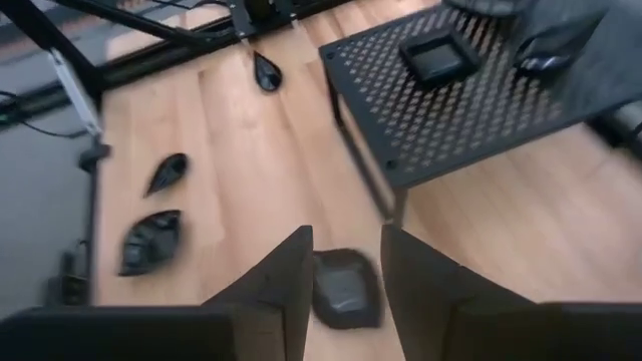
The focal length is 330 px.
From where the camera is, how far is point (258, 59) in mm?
592

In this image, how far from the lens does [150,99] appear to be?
62.3 centimetres

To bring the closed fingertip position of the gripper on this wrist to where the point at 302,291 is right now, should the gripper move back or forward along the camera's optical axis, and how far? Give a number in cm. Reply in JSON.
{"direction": "back", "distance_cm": 3.3}

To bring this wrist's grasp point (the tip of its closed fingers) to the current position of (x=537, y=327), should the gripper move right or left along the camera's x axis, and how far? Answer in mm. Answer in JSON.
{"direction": "right", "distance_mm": 18}

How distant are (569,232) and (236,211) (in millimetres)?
419

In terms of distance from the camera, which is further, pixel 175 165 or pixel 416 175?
pixel 175 165

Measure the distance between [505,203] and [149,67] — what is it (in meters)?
0.68

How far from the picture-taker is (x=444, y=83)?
0.33m

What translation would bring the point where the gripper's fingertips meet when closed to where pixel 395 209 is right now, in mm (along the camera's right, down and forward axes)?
(69, 8, 230)

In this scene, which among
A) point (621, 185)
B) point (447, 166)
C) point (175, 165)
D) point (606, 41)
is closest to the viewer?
point (447, 166)

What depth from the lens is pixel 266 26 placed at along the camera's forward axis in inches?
25.29

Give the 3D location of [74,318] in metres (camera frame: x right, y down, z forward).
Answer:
(-0.026, 0.015, 0.035)

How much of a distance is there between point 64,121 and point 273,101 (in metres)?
0.42

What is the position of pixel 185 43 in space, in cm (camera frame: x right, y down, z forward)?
(-25.9, -27.0, 62.9)

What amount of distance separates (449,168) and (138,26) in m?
0.59

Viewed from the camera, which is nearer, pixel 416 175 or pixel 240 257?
pixel 416 175

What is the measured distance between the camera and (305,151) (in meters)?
0.50

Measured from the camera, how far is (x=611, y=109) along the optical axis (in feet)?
0.98

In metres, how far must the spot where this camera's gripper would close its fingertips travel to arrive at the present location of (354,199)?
0.34

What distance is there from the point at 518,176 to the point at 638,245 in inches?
5.37

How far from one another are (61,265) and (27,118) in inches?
16.38

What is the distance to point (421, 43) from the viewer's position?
1.135 feet

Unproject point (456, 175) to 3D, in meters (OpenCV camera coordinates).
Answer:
(0.184, -0.009, 0.434)

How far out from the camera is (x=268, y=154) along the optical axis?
0.51m

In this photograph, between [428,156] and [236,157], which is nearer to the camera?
[428,156]

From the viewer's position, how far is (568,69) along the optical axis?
0.32m

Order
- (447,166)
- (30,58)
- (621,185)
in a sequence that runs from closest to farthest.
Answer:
(447,166) < (621,185) < (30,58)
